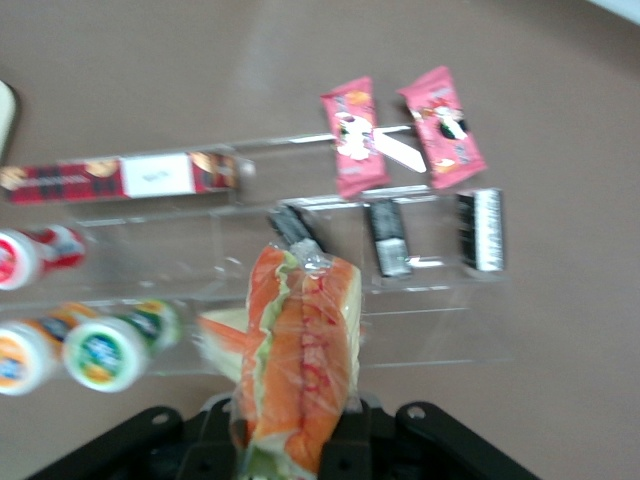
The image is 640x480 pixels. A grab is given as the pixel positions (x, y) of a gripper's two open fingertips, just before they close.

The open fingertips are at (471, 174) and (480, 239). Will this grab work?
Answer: No

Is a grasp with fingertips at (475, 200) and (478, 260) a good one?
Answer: No

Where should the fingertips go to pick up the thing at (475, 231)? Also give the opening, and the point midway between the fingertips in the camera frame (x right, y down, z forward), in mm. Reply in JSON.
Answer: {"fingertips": [[446, 230], [508, 230]], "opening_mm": 59, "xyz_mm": [148, -9, 373]}

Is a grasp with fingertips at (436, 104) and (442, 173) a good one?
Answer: No

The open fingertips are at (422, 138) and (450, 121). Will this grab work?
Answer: No

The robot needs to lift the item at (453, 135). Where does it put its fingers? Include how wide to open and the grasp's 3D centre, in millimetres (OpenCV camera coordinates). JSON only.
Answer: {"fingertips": [[402, 151], [470, 107]], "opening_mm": 89, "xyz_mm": [128, -127, 439]}

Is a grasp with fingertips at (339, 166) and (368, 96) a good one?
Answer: No

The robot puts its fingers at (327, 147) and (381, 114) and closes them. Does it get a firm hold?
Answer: Yes

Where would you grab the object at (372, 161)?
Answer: [[327, 146], [384, 133]]

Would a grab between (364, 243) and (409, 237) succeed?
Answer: Yes

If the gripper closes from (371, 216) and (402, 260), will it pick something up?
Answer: No

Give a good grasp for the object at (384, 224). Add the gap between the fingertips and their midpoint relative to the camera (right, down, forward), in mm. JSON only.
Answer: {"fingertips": [[360, 241], [413, 230]], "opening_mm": 54, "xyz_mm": [62, -4, 382]}

